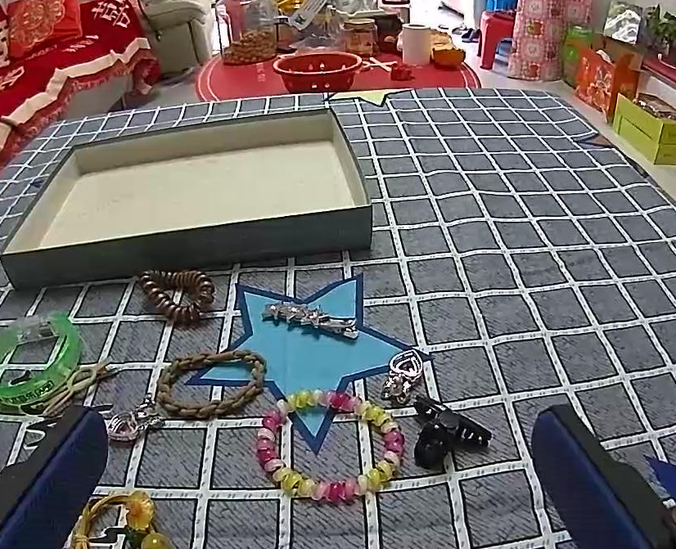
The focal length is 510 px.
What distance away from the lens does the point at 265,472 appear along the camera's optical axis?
0.230 m

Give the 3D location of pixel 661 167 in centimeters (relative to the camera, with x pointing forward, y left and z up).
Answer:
(167.3, -129.2, 41.8)

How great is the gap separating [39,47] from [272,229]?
86.21 inches

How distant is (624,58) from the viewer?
190.4 cm

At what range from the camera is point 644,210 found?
15.72 inches

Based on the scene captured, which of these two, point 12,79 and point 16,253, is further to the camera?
point 12,79

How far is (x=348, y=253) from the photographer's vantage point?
366 millimetres

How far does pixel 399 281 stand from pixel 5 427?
0.892ft

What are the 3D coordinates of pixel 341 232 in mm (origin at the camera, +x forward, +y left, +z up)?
(358, -3, 30)

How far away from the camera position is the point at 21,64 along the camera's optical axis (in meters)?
1.568

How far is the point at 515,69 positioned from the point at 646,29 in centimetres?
79.7

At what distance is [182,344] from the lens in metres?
0.300

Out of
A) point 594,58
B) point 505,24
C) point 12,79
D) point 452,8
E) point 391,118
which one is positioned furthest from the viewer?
point 452,8

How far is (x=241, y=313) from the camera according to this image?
0.320m

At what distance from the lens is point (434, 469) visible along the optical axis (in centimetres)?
22.7

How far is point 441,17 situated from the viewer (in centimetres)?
396.4

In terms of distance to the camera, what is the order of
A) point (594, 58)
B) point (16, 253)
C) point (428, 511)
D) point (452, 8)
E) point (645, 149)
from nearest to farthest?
1. point (428, 511)
2. point (16, 253)
3. point (645, 149)
4. point (594, 58)
5. point (452, 8)

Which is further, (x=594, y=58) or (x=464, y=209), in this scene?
(x=594, y=58)

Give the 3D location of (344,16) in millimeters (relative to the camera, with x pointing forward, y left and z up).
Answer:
(1337, -26, 752)

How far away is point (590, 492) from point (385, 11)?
154.2cm

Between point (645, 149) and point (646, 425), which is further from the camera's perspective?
point (645, 149)

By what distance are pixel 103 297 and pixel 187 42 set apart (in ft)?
8.241

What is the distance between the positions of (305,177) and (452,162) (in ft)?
0.481
